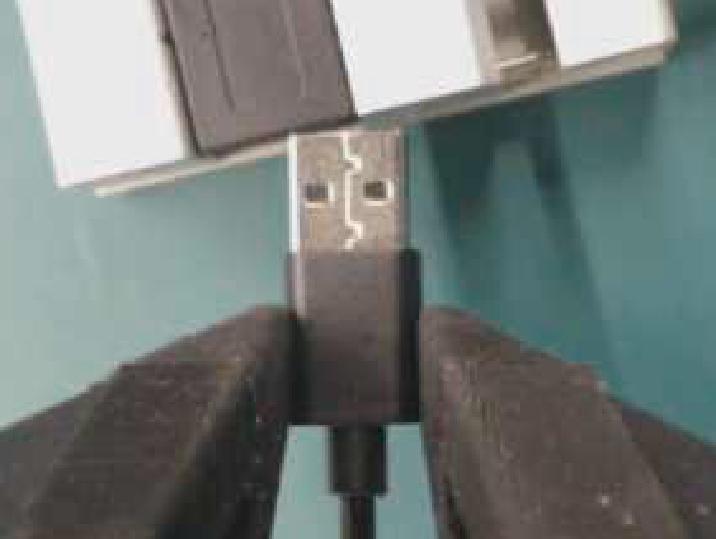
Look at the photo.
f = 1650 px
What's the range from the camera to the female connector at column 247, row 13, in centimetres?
Its depth is about 15.8 cm.
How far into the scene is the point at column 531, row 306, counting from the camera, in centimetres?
It's roughly 17.5 cm from the lens.
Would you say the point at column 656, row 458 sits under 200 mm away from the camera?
yep
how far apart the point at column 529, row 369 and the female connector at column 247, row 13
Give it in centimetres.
Roughly 5.1 cm.
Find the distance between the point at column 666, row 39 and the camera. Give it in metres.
Roughly 0.155 m from the viewpoint.
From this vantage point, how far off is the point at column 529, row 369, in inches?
Looks like 4.9 in.
